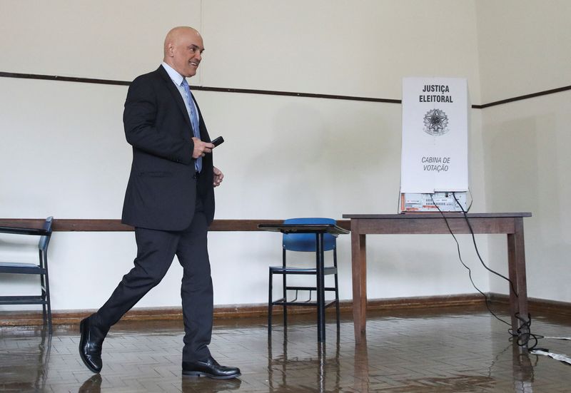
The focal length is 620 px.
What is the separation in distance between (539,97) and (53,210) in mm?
4772

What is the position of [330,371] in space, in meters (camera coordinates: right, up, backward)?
(0.24, -0.93, -3.27)

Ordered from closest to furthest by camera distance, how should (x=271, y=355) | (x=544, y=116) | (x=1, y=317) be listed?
(x=271, y=355) → (x=1, y=317) → (x=544, y=116)

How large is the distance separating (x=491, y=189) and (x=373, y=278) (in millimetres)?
1705

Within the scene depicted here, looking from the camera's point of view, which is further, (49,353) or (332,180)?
(332,180)

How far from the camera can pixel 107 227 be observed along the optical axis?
5.60 meters

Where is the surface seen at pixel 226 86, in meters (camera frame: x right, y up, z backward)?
(-0.57, 1.07, -6.05)

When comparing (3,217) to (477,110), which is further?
(477,110)

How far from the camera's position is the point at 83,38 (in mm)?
5629

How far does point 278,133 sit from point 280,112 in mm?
221

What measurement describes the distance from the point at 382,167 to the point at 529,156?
148 cm

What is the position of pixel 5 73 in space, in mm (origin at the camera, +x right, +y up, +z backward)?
(-2438, 1075, -5402)

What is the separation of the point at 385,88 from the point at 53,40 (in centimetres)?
335

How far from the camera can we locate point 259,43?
244 inches

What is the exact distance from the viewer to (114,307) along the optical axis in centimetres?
304

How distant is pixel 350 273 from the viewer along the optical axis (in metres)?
6.34

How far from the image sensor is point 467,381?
9.84ft

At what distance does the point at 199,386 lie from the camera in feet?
9.61

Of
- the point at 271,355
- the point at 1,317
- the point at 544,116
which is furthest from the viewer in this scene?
the point at 544,116

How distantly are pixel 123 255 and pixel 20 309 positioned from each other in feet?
3.15

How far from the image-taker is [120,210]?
18.5 feet

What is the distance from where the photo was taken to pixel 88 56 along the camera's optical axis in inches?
221
